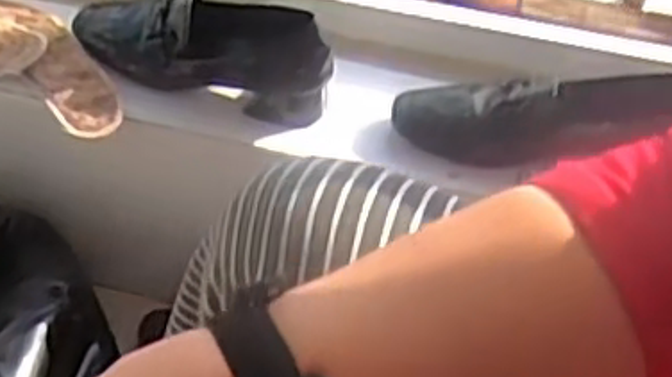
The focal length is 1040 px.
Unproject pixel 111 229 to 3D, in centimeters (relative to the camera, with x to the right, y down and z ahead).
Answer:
(-22.3, 4.1, 101.7)

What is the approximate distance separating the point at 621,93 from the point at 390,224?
1.676ft

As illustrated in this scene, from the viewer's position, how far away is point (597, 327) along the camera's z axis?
375 mm

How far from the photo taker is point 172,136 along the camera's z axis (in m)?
0.92

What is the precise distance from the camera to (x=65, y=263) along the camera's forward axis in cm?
100.0

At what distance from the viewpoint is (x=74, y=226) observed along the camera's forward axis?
1019 millimetres

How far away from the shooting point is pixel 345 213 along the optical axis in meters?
0.44

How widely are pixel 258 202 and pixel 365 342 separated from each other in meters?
0.12

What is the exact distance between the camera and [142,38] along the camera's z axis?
3.122 ft

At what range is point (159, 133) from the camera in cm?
92.0

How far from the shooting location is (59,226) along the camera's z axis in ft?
3.34

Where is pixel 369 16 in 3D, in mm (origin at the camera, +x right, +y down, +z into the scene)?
(31, -165, 1011)

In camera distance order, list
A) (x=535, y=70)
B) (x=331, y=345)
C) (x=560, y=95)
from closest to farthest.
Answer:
1. (x=331, y=345)
2. (x=560, y=95)
3. (x=535, y=70)

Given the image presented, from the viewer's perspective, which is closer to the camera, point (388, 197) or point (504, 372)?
point (504, 372)

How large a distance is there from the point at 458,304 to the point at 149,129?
602mm

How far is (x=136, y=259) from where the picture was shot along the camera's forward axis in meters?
1.04

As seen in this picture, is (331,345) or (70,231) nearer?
(331,345)

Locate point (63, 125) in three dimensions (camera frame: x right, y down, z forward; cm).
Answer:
(-24.5, -5.7, 91.5)

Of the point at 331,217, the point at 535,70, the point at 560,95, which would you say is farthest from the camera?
the point at 535,70

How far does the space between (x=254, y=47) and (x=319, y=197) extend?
0.51 m

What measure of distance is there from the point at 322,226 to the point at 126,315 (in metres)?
0.69

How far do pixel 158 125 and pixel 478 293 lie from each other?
1.968ft

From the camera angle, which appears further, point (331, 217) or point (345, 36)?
point (345, 36)
